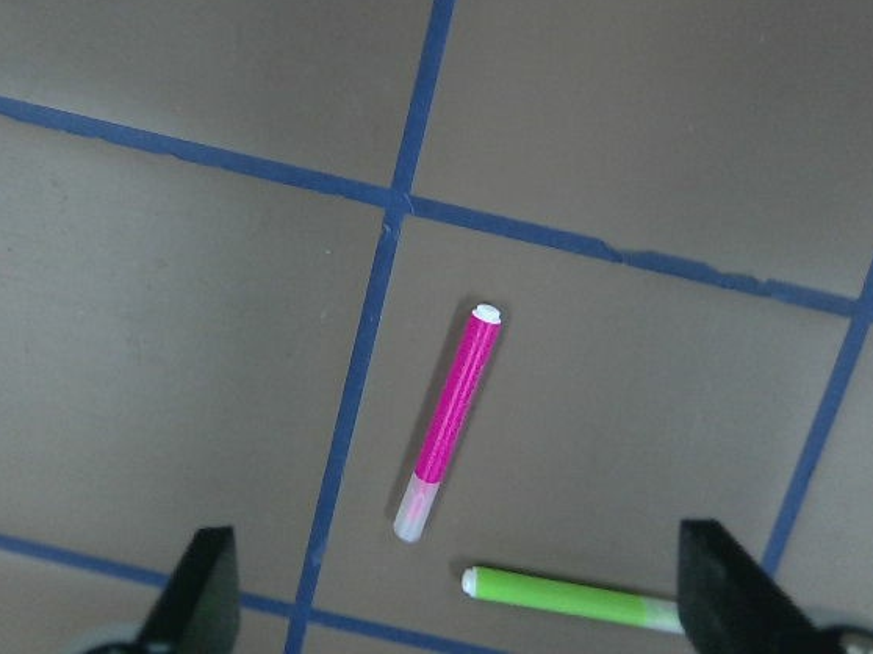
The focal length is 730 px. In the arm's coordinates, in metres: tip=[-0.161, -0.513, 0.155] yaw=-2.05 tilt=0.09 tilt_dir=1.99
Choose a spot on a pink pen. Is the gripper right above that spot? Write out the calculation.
Pink pen: pixel (477, 341)
Spot straight below the gripper: (447, 327)
Gap right in the image ≈ 0.014 m
Gap up in the image ≈ -0.006 m
Image right, in the arm's axes = (cos(yaw), sin(yaw)) = (cos(-2.05), sin(-2.05)) = (-0.461, -0.887)
Image up, in the arm's axes = (-sin(yaw), cos(yaw)) = (0.887, -0.461)
Move = gap right * image right + gap up * image up = 0.014 * (-0.461, -0.887) + (-0.006) * (0.887, -0.461) = (-0.012, -0.010) m
Goal = tip + move = (-0.161, -0.513) + (-0.012, -0.010) = (-0.173, -0.523) m
Distance to move = sqrt((-0.012)^2 + (-0.010)^2) = 0.016 m
Lined up (within 0.02 m)? 0.016 < 0.02, so yes
